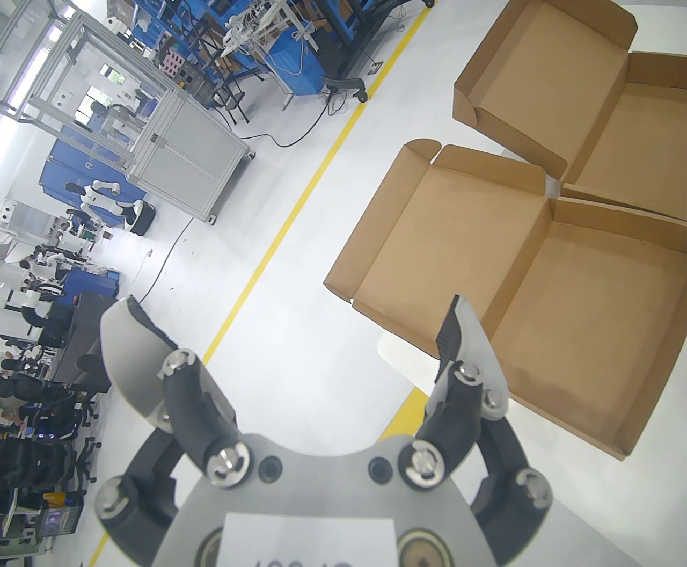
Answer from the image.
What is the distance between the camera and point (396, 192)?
18.4 inches
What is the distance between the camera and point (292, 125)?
90.6 inches
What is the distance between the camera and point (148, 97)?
79.6 inches
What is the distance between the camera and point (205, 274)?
94.1 inches
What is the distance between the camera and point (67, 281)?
113.6 inches
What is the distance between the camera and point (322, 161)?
73.9 inches
